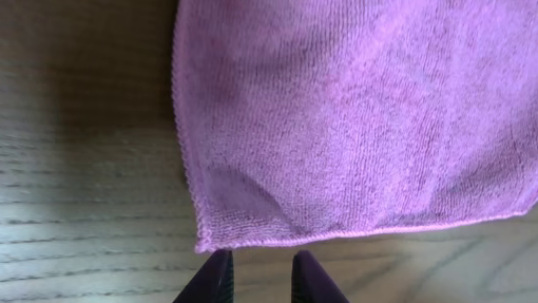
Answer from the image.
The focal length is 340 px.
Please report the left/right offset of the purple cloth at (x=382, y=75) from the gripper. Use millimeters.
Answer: Roughly 66 millimeters right.
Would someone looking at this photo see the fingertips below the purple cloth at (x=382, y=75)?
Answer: Yes.
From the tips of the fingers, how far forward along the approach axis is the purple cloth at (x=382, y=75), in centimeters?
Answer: 11.0 centimeters or so.
